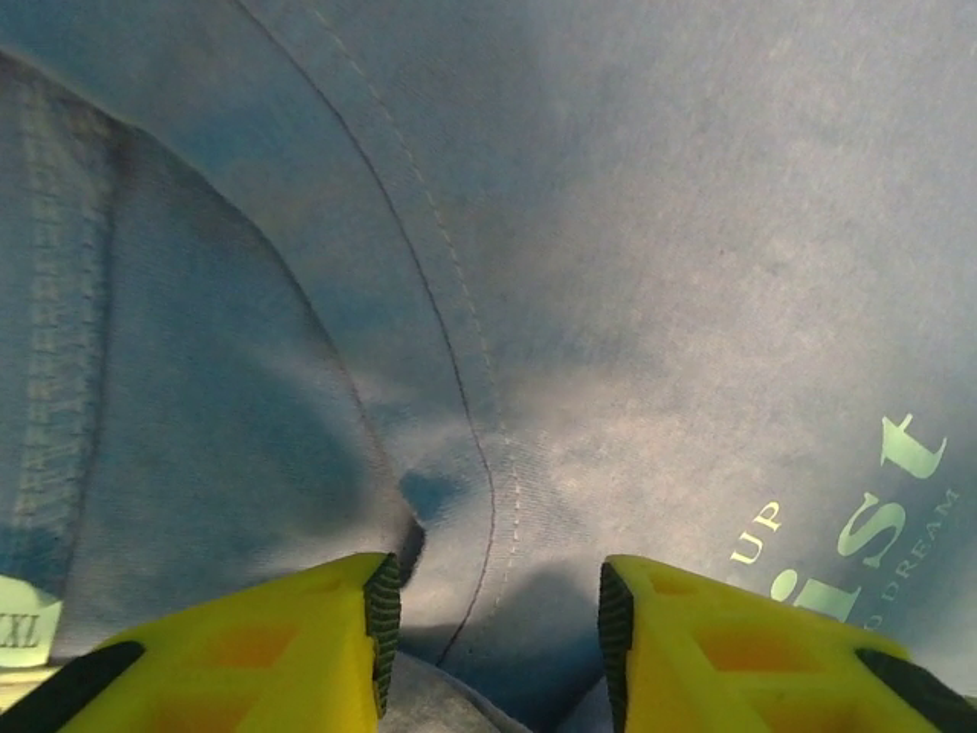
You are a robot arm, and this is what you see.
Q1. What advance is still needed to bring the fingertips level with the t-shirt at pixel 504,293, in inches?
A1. 1.1 in

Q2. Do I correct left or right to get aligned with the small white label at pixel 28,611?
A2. left

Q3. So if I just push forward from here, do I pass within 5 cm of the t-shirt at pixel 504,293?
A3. yes

